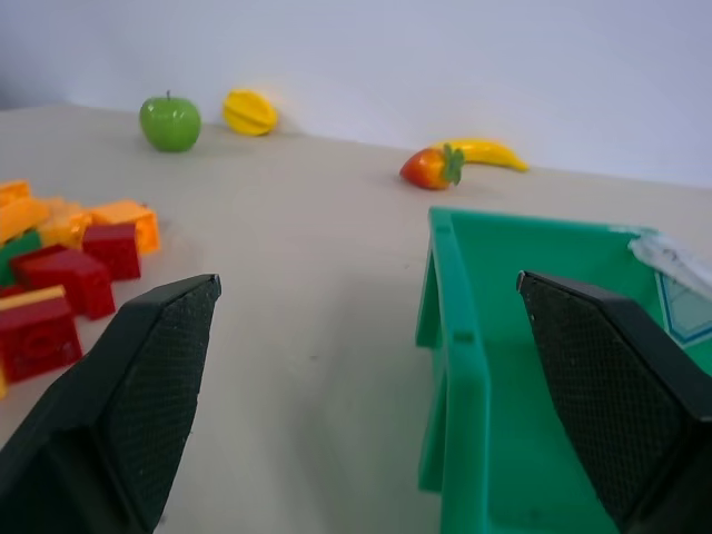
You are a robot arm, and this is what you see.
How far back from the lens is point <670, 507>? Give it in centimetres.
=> 6.0 cm
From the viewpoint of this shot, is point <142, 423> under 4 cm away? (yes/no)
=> no
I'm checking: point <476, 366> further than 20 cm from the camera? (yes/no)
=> no
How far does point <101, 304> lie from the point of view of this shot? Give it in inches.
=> 10.2 in
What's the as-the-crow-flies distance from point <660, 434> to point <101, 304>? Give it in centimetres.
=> 27.6 cm
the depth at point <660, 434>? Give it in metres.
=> 0.060 m
